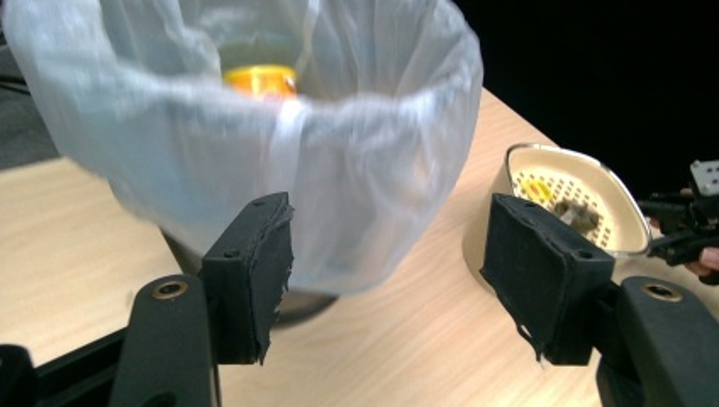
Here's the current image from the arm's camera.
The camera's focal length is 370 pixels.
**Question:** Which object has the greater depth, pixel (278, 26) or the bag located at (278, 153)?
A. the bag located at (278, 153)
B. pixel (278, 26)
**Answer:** B.

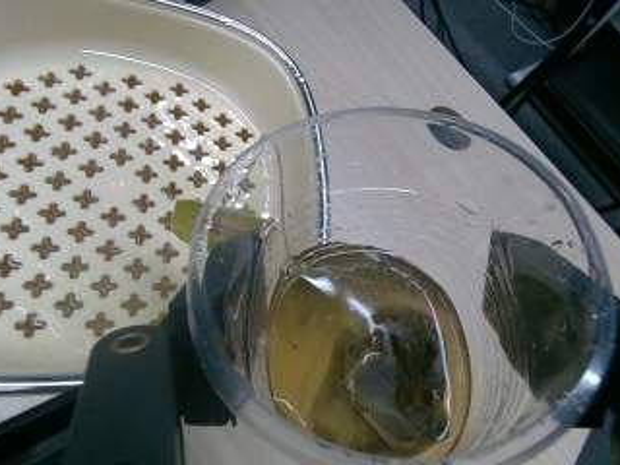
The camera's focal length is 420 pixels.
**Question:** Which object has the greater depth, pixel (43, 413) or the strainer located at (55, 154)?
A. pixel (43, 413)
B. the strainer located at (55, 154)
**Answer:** B.

